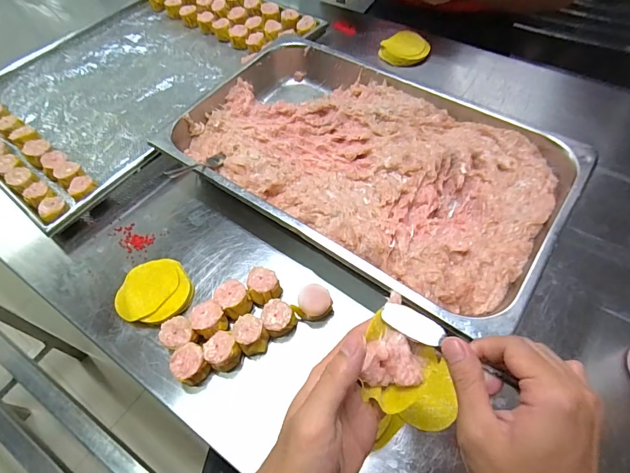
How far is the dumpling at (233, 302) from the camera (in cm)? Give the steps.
Opposite edges: (224, 281), (247, 313)
Real size ≈ 4.7 cm
Size in pixels = sqrt((247 - 224)^2 + (313 - 281)^2) = 39 px
Focal length ≈ 380 px
Distance = focal length * real size / size in pixels = 380 * 4.7 / 39 = 45.8 cm
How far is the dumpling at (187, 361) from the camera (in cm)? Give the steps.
Opposite edges: (180, 346), (199, 384)
Real size ≈ 4.6 cm
Size in pixels = sqrt((199 - 180)^2 + (384 - 346)^2) = 42 px
Distance = focal length * real size / size in pixels = 380 * 4.6 / 42 = 41.6 cm
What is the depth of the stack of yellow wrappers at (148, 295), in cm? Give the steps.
Opposite edges: (115, 293), (193, 293)
Real size ≈ 9.7 cm
Size in pixels = 193 - 115 = 78 px
Distance = focal length * real size / size in pixels = 380 * 9.7 / 78 = 47.3 cm
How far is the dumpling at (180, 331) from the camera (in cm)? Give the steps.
Opposite edges: (160, 341), (190, 325)
Real size ≈ 4.0 cm
Size in pixels = sqrt((190 - 160)^2 + (341 - 325)^2) = 34 px
Distance = focal length * real size / size in pixels = 380 * 4.0 / 34 = 44.7 cm
